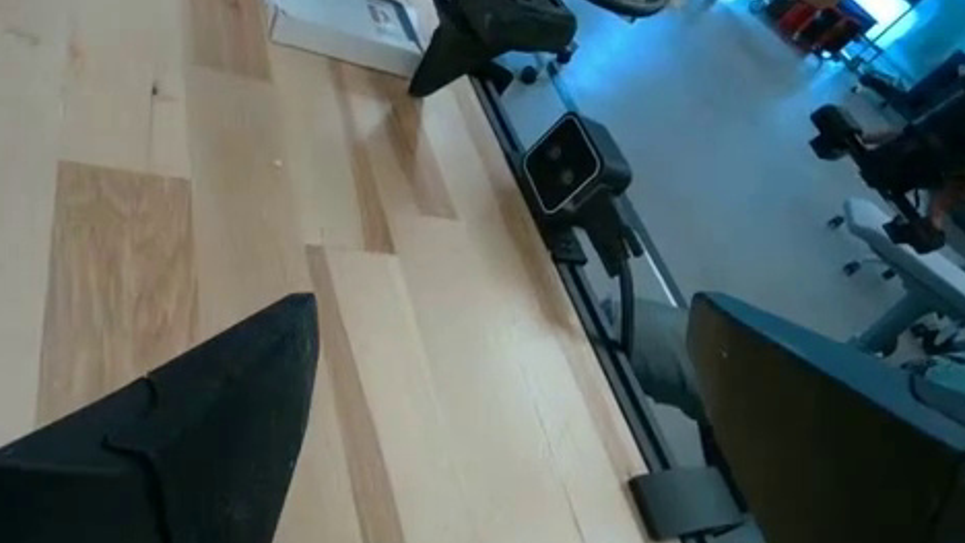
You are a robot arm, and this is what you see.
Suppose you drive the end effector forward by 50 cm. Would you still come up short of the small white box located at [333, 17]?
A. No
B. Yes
A
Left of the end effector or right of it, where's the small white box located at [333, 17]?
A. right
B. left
B
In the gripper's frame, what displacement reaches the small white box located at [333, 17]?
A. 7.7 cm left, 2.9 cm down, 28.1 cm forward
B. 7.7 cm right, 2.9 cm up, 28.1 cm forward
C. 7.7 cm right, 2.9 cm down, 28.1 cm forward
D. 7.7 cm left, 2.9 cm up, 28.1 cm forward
D
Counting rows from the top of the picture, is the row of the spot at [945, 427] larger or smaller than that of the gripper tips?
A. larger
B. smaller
A
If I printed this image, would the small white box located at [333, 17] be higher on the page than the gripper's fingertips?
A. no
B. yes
B
